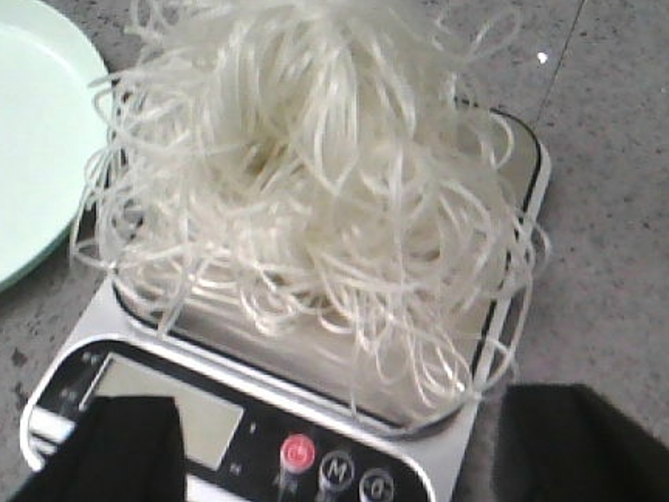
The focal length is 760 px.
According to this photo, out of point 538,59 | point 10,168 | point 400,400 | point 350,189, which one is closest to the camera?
point 350,189

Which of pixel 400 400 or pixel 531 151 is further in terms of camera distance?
pixel 531 151

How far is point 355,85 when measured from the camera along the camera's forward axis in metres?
0.221

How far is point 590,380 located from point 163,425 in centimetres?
24.0

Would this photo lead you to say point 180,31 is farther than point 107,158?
No

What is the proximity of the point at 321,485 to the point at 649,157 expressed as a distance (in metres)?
0.220

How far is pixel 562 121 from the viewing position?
0.369 metres

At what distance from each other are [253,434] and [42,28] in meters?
0.227

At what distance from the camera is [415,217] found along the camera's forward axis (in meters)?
0.233

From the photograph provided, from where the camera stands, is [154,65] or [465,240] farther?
[154,65]

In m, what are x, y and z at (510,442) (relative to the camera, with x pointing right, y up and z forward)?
(0.023, -0.026, 0.103)

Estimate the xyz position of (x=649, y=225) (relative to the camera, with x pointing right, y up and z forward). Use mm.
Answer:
(139, 11, 342)

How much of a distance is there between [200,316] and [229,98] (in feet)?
0.265

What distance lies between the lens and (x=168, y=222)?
0.269m

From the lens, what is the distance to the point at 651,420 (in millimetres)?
298

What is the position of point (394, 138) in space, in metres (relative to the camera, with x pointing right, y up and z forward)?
(0.018, 0.033, 0.226)

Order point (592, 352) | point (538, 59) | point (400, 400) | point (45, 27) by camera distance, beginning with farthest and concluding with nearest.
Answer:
1. point (538, 59)
2. point (45, 27)
3. point (592, 352)
4. point (400, 400)

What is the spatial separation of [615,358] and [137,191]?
0.198 metres

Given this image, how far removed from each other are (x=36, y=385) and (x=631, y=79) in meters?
0.310

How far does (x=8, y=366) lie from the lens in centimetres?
29.7

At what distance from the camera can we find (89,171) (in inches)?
12.83

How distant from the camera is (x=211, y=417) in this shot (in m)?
0.269

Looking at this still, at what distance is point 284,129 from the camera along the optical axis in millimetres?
237
